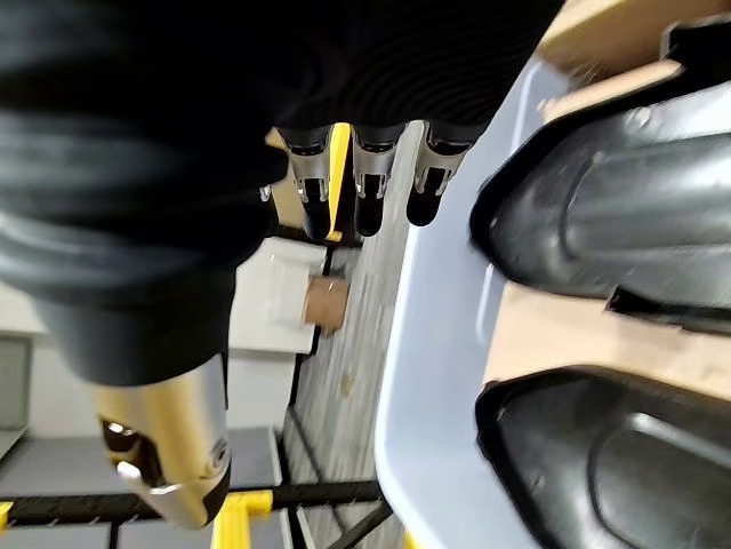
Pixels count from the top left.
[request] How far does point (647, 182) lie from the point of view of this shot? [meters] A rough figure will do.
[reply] 0.22
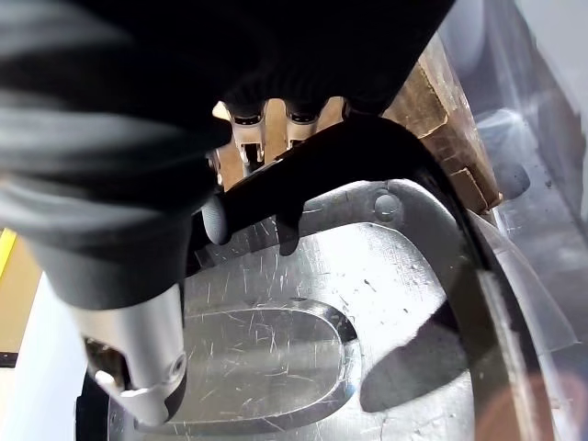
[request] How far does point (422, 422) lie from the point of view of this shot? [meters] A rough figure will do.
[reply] 0.12
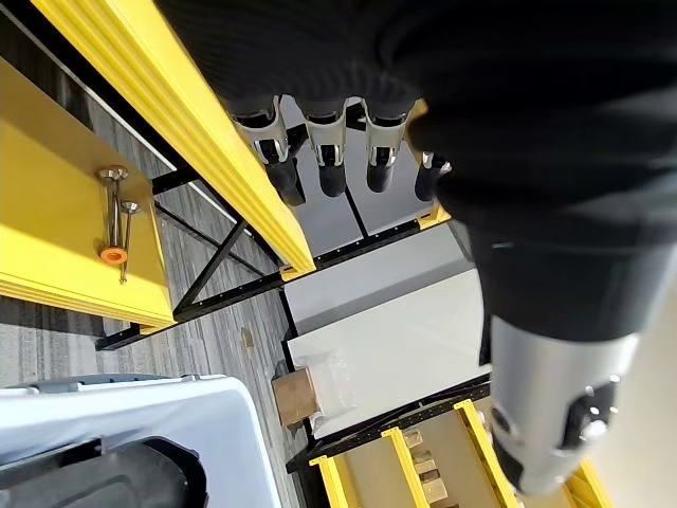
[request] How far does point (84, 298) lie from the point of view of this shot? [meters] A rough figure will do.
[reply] 0.54
